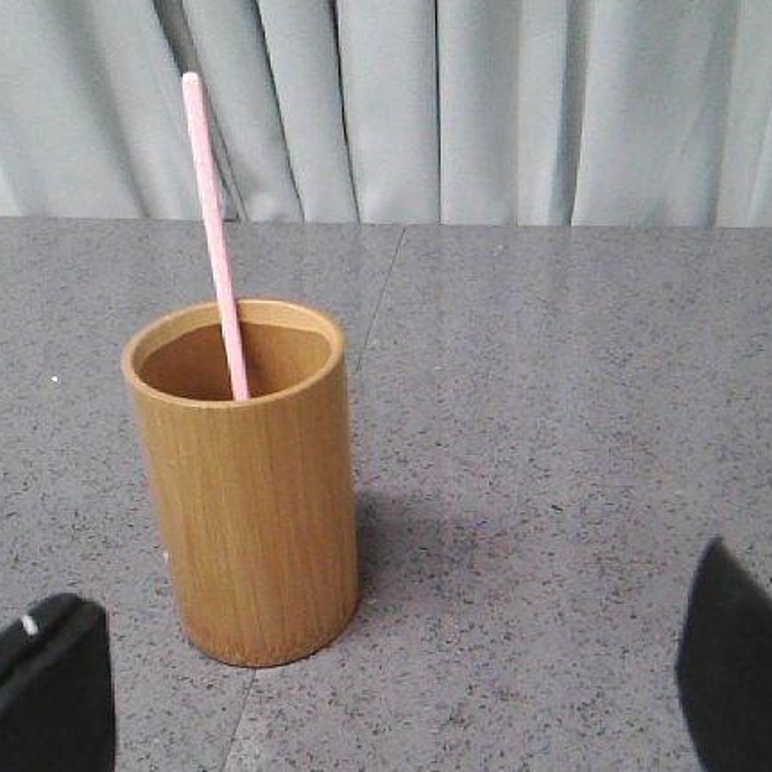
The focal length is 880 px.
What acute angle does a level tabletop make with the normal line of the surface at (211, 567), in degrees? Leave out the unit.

0

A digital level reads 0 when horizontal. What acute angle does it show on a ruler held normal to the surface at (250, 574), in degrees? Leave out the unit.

0

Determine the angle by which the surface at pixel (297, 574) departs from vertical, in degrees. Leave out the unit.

0

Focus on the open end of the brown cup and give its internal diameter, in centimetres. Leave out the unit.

7

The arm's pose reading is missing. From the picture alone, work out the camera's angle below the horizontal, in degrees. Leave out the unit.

33

